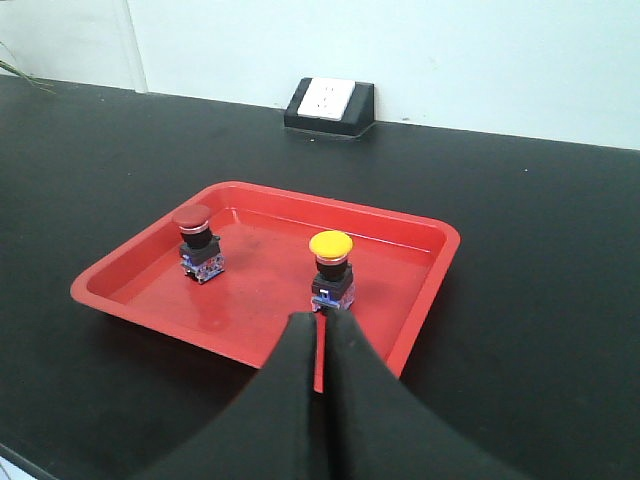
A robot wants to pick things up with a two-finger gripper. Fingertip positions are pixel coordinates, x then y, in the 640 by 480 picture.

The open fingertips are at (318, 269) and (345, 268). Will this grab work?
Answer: No

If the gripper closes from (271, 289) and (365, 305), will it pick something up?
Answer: No

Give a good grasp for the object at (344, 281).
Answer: [[300, 270], [364, 267]]

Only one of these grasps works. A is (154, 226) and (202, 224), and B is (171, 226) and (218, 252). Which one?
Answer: B

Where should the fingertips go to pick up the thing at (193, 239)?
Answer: [[167, 243], [225, 231]]

